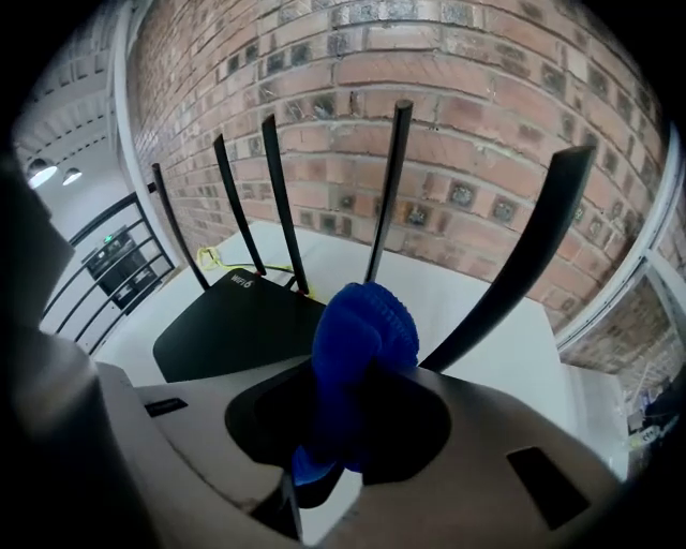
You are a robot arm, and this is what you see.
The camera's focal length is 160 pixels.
The point at (x=217, y=257) or the cloth @ (x=361, y=341): which one is nearer the camera? cloth @ (x=361, y=341)
Next: the point at (x=364, y=196) or the point at (x=222, y=249), which is closer to the camera? point at (x=364, y=196)
Say the depth of the point at (x=420, y=199). Report lengths in metres. Number only. 0.28
Can you tell if the point at (x=205, y=260) is more than 0.6m away from the camera? No.
what is distance of the point at (x=206, y=213) to the camera
Report lengths in metres. Number only. 0.64
